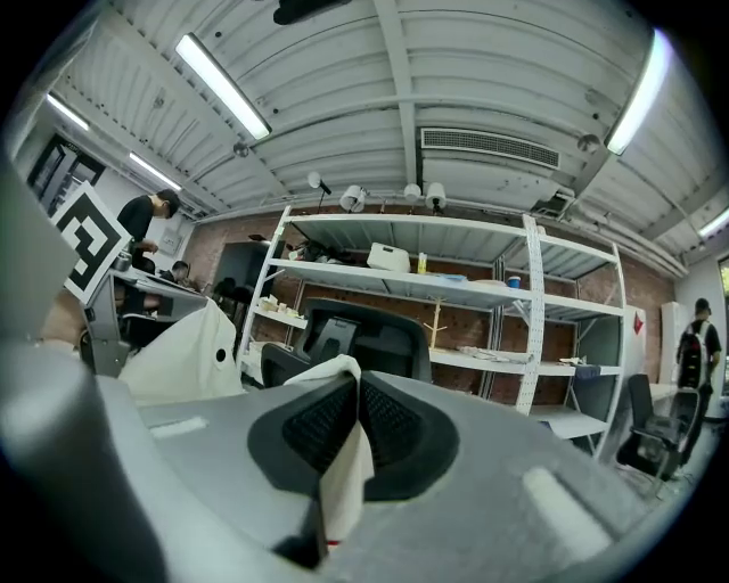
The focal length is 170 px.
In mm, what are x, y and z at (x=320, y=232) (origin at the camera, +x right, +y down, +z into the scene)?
(-382, -529, 1572)

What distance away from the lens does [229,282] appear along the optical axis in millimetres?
1728

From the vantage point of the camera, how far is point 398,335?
1.115 ft

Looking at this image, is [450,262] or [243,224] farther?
[243,224]

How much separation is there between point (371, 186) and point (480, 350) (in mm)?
2193

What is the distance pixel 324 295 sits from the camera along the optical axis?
1810mm

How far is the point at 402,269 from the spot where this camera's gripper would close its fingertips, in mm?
1026

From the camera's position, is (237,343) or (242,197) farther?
(242,197)

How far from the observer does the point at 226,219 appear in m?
2.939

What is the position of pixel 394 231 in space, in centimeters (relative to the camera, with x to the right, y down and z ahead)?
(26.4, -44.5, 129.8)

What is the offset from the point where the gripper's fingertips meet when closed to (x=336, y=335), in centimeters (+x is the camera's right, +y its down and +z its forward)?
(-3.5, 2.7, 18.0)

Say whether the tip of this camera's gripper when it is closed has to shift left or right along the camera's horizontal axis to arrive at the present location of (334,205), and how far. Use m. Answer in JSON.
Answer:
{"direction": "left", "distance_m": 0.345}

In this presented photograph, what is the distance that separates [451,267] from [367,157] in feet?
4.914

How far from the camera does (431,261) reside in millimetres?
1577

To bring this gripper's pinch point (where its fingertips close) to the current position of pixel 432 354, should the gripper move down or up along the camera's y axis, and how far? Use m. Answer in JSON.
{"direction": "down", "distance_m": 0.294}

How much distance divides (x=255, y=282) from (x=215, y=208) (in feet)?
9.952

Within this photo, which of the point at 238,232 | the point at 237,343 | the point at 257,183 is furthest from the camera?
the point at 238,232

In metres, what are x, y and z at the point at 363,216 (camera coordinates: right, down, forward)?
(0.021, -0.510, 1.173)

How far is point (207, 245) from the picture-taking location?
2.936 metres

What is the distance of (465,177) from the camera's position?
1271mm

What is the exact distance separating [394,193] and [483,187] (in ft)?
2.991

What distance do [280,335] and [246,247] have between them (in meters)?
1.092

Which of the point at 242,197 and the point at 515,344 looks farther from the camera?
the point at 242,197

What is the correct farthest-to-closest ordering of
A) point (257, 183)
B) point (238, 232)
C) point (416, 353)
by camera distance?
point (238, 232) > point (257, 183) > point (416, 353)

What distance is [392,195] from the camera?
1.739m

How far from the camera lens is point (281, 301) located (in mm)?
1963

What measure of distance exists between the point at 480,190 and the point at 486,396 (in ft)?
6.202
